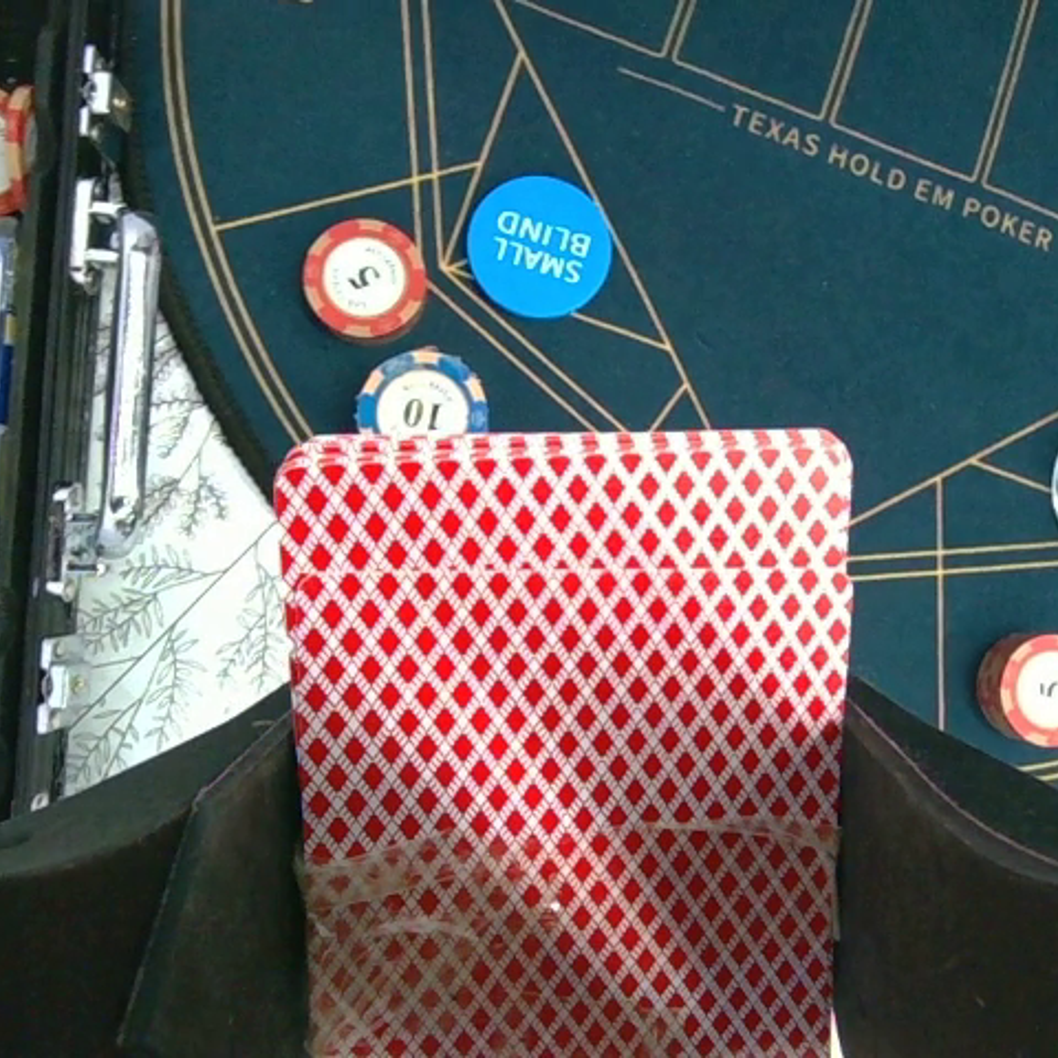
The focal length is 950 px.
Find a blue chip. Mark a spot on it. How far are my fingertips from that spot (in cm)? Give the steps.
Where the fingertips would meet: pixel (585, 658), depth ≈ 14.9 cm
Blue chip: pixel (538, 243), depth ≈ 32.9 cm
Forward = object depth − fingertip depth = 32.9 − 14.9 = 18.0 cm
Right of the fingertips ≈ -1.9 cm
Down from the fingertips ≈ -12.2 cm
Straight-line distance = √(forward² + right² + down²) = √(18.0² + (-1.9)² + (-12.2)²) = 21.8 cm
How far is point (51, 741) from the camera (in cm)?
29.0
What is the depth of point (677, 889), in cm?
11.1
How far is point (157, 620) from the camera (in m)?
0.319
